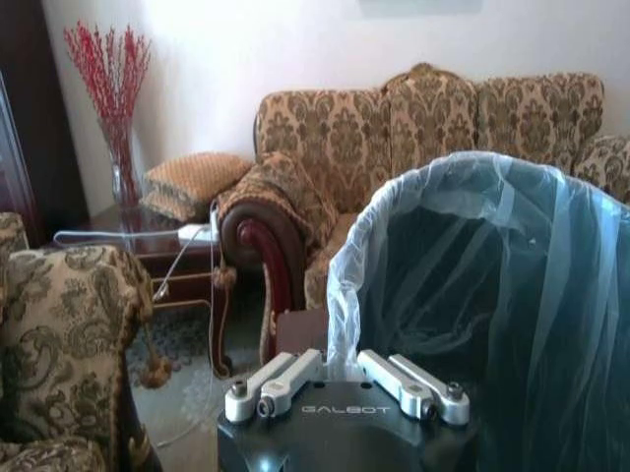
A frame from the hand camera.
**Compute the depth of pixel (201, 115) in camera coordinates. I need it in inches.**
I'd estimate 80.5 in.

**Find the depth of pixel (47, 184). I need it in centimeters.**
Its depth is about 178.0 cm.

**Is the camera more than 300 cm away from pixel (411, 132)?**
no

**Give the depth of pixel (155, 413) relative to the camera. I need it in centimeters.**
135.2 cm from the camera.

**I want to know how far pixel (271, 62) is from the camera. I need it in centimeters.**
Depth: 202.9 cm.

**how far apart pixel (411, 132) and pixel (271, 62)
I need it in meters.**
My estimate is 0.941 m.

